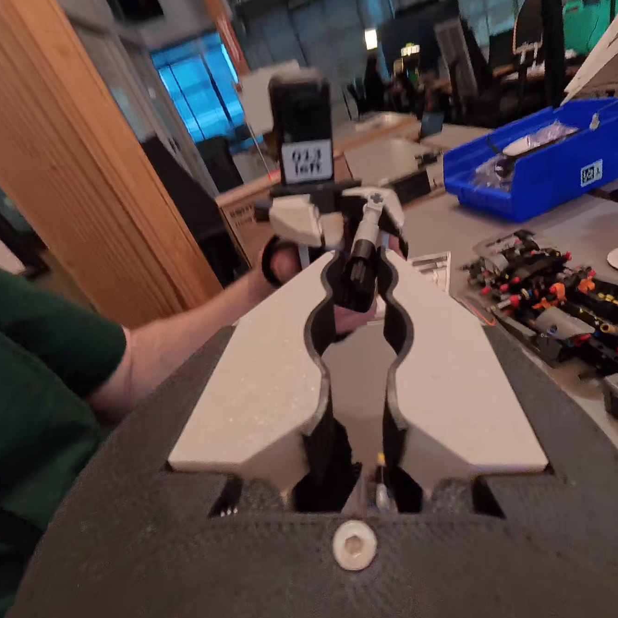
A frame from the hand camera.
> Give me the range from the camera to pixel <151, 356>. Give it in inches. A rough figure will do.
Somewhere near 17 in.
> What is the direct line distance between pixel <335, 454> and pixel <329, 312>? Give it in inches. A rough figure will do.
Just about 10 in.
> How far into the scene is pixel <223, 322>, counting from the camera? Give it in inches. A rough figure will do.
About 16 in from the camera.
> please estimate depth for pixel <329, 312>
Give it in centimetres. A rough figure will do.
11 cm or so.
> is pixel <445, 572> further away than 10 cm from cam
Nope
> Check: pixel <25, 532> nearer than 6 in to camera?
Nope
